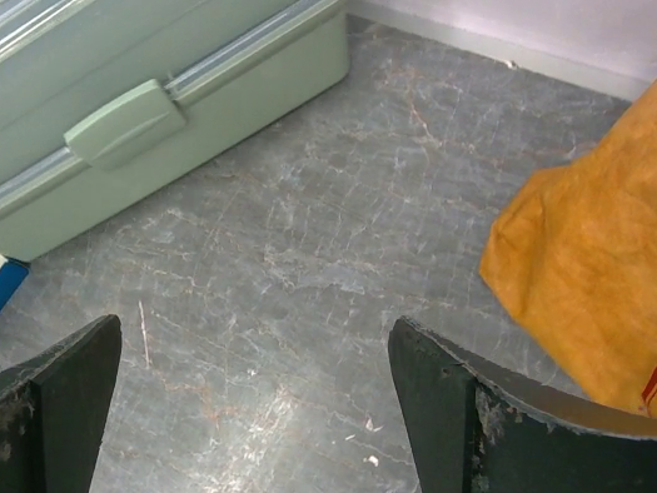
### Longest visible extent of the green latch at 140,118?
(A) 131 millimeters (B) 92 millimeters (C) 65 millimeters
(B)

